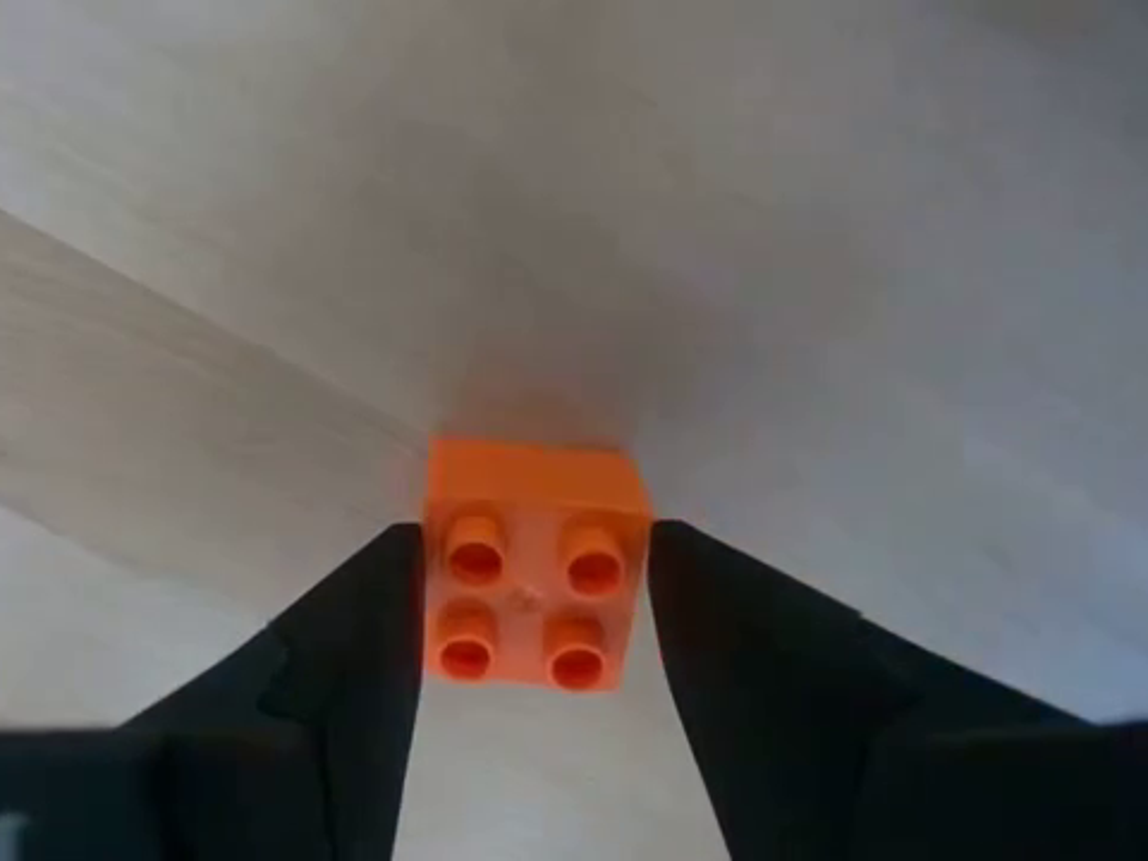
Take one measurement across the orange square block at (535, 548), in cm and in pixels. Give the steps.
Real span ~ 3.6 cm
Edges: (525, 682), (543, 448)
Apparent span = sqrt((543 - 525)**2 + (682 - 448)**2) = 235 px
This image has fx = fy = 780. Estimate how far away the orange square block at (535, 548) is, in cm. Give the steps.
Depth = focal length * real span / apparent span = 780 * 3.6 / 235 = 11.9 cm
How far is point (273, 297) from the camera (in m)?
0.117
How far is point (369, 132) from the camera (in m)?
0.108
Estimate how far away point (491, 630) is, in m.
0.114
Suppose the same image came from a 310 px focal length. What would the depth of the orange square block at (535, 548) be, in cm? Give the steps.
Depth = focal length * real span / apparent span = 310 * 3.6 / 235 = 4.7 cm
